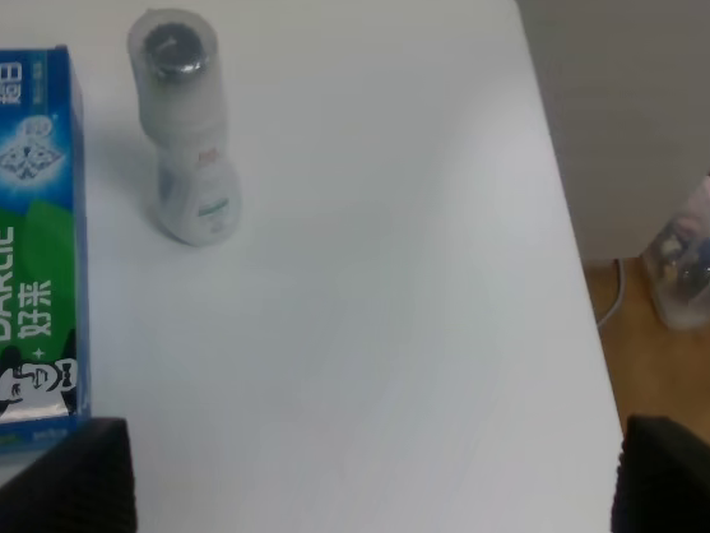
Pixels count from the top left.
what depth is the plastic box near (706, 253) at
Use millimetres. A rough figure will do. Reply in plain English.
From the lens, the plastic box near (706, 253) is about 1146 mm away.
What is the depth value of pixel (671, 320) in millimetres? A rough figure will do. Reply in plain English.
In camera coordinates, pixel (671, 320) has a depth of 1244 mm.
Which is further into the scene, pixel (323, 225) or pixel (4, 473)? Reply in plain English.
Seen from the camera, of pixel (323, 225) and pixel (4, 473) the further one is pixel (323, 225).
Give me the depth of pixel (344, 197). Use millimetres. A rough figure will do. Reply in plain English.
From the lens, pixel (344, 197) is about 480 mm away.
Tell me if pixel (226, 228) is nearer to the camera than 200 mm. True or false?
false
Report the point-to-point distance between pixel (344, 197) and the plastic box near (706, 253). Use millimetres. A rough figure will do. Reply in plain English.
The real-world distance between pixel (344, 197) and the plastic box near (706, 253) is approximately 850 mm.
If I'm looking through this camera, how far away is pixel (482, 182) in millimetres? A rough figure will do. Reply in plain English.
Pixel (482, 182) is at a depth of 496 mm.
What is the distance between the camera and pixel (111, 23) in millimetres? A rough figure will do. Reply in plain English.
Pixel (111, 23) lies at roughly 540 mm from the camera.
